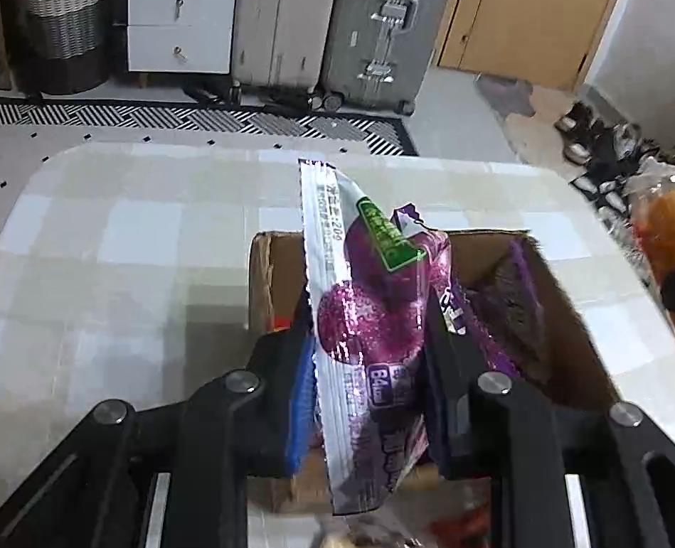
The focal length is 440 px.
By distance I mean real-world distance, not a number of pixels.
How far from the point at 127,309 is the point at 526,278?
1.271ft

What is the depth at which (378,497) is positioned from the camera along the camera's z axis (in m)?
0.104

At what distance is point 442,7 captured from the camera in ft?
4.736

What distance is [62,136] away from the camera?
1.363m

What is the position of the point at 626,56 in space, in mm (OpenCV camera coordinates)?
(1797, -1272, 2015)

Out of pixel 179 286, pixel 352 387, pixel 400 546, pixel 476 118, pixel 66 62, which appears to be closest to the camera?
pixel 352 387

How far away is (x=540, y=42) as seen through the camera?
2.159 meters

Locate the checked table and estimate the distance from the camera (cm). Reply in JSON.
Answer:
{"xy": [112, 281], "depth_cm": 41.8}

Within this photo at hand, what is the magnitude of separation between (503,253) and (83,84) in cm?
185.5

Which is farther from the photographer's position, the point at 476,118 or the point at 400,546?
the point at 476,118

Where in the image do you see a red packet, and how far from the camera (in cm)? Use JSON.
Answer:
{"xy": [464, 544], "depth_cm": 29.5}

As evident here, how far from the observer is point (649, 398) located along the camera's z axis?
1.378 ft

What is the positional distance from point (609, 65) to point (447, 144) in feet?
5.052

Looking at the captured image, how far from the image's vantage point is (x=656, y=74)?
1.813 m

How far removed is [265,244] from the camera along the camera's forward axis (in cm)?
34.0

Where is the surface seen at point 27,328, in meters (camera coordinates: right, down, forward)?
(-0.311, 0.072, 0.358)

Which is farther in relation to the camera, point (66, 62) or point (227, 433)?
point (66, 62)

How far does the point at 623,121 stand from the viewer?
203.6cm

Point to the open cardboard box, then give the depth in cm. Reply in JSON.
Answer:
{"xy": [567, 345], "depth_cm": 33.5}

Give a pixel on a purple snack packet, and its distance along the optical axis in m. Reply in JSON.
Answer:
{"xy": [371, 352], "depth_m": 0.107}

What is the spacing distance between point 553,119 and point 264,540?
2.438 m
